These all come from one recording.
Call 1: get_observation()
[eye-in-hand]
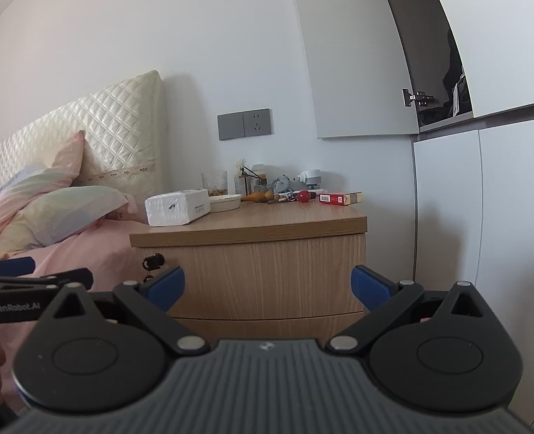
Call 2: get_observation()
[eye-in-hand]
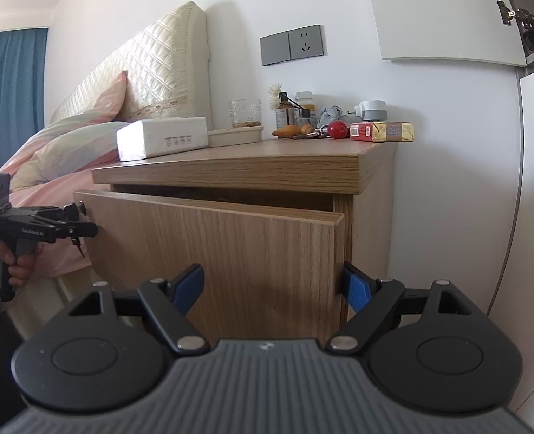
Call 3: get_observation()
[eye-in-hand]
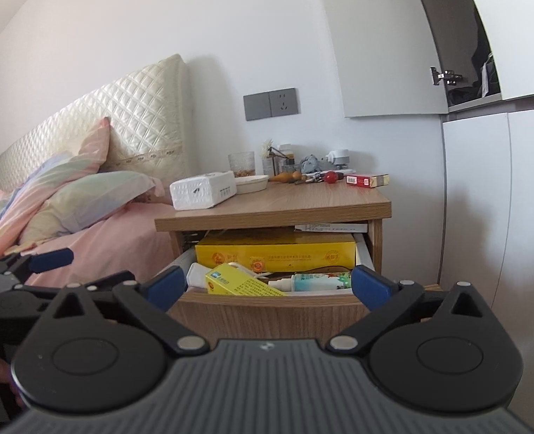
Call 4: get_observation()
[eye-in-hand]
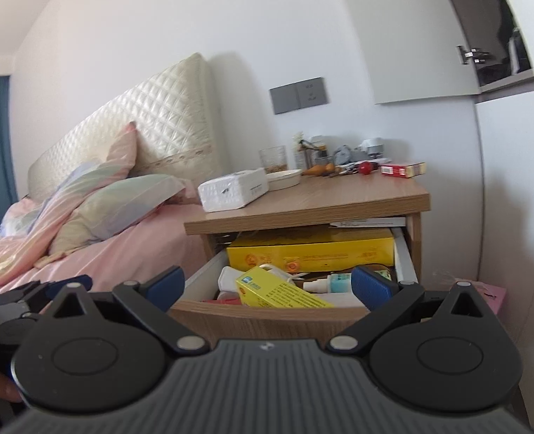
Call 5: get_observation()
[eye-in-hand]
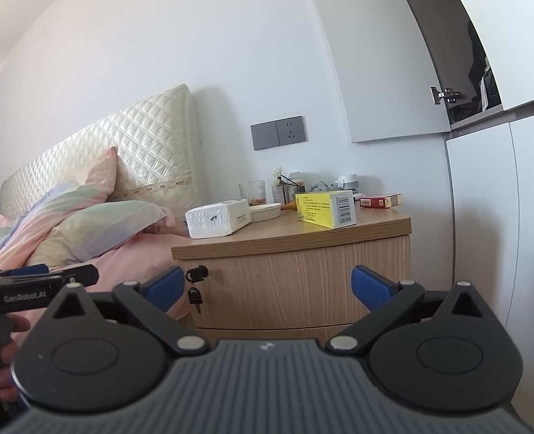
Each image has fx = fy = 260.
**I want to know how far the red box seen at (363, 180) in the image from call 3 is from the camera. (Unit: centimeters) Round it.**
48 centimeters

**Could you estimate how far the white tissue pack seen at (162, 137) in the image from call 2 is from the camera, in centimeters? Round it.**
36 centimeters

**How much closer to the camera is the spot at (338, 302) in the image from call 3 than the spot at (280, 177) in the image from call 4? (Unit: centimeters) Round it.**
38 centimeters

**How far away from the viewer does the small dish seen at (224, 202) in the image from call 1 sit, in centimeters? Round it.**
60 centimeters

